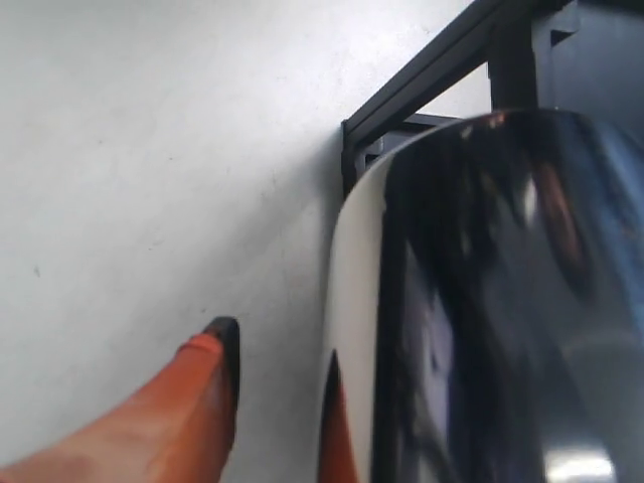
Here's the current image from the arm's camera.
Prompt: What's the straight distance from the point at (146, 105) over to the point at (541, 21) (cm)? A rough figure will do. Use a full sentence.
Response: The distance of the point at (146, 105) from the point at (541, 21) is about 22 cm.

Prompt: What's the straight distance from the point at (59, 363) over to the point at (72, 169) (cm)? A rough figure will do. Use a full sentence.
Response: The distance of the point at (59, 363) from the point at (72, 169) is about 10 cm.

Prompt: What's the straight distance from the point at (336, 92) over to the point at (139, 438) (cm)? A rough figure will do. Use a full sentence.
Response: The distance of the point at (336, 92) from the point at (139, 438) is about 30 cm.

